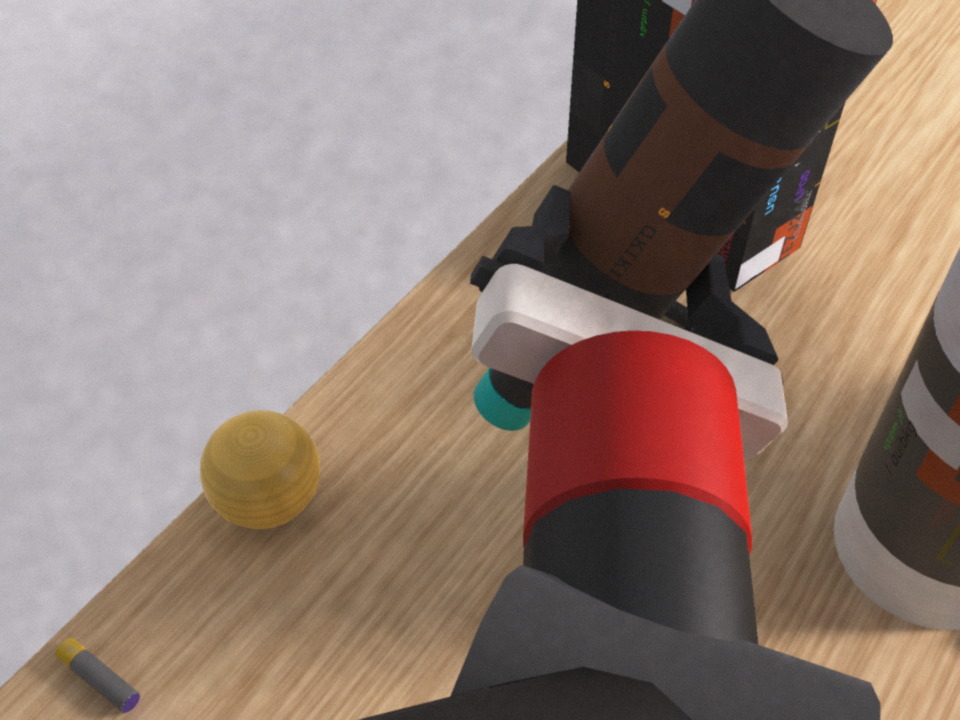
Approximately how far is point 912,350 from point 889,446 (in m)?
0.043

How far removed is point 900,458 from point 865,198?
283mm

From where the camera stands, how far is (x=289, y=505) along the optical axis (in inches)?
19.90

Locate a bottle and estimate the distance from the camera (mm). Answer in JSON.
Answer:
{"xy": [701, 151], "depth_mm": 359}

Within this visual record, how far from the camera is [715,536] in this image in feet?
0.977

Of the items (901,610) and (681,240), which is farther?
(901,610)

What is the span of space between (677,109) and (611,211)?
0.152 feet

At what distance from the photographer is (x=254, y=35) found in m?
2.105

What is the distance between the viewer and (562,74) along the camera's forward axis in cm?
202.0

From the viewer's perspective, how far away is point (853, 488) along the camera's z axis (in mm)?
503

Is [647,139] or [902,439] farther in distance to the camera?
[902,439]

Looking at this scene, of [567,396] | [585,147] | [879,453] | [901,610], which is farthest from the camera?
[585,147]

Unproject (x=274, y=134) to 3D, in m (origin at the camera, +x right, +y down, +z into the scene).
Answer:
(-0.362, -0.397, 1.915)

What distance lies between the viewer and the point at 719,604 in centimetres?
28.3

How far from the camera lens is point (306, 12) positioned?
2.154 meters

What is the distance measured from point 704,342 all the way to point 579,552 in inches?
4.55

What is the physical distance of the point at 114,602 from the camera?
1.673ft

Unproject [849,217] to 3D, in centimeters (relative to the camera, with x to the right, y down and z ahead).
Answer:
(22.8, -8.8, 67.1)
